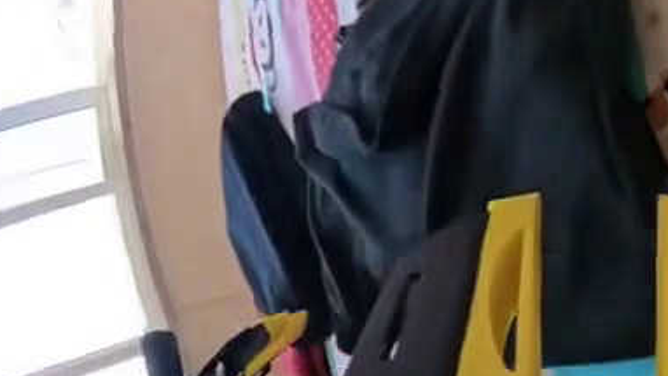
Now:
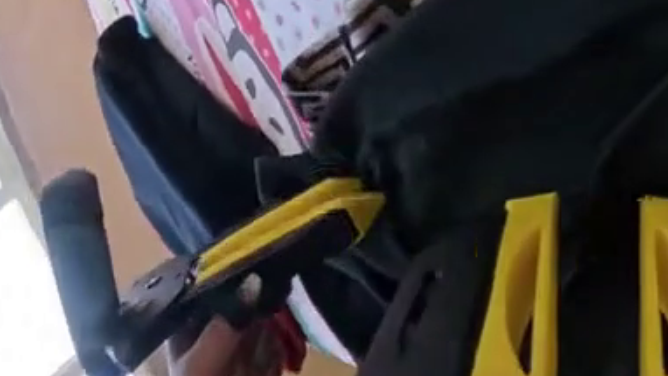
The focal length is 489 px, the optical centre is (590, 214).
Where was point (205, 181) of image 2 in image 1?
[291, 237]
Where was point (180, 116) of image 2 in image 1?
[284, 183]
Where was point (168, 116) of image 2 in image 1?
[274, 180]
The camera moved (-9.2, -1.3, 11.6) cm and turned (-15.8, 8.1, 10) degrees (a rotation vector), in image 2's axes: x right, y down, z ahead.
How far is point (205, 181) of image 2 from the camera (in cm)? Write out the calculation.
Same point in image 1: (291, 237)
Lens distortion: too large to triangulate
Depth by eye ≈ 39.5 cm
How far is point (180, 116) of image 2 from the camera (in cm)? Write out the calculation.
Same point in image 1: (284, 183)
Lens distortion: too large to triangulate
Depth by eye ≈ 41.3 cm
